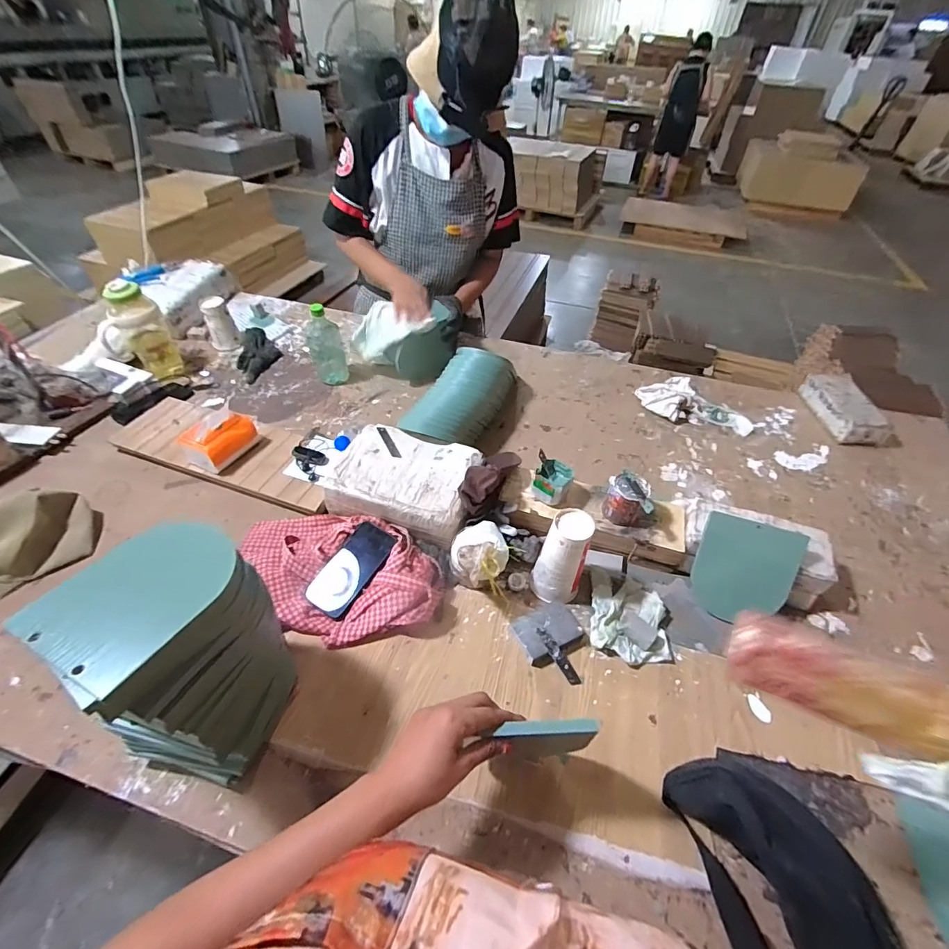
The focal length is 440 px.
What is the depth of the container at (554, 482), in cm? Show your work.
Edge pixels: (560, 462), (540, 501)
Actual size ≈ 8.3 cm
Apparent size = sqrt((560 - 540)^2 + (501 - 462)^2) = 44 px
Distance = focal length * actual size / apparent size = 440 * 8.3 / 44 = 83.0 cm
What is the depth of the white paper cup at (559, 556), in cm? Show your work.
Edge pixels: (575, 508), (548, 602)
Actual size ≈ 16.1 cm
Apparent size = sqrt((575 - 548)^2 + (602 - 508)^2) = 98 px
Distance = focal length * actual size / apparent size = 440 * 16.1 / 98 = 72.3 cm
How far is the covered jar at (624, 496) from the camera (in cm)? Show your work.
Edge pixels: (626, 471), (626, 527)
Actual size ≈ 10.2 cm
Apparent size = 527 - 471 = 56 px
Distance = focal length * actual size / apparent size = 440 * 10.2 / 56 = 80.1 cm
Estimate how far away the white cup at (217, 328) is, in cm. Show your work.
Edge pixels: (212, 296), (229, 352)
Actual size ≈ 16.5 cm
Apparent size = sqrt((229 - 212)^2 + (352 - 296)^2) = 59 px
Distance = focal length * actual size / apparent size = 440 * 16.5 / 59 = 123.1 cm
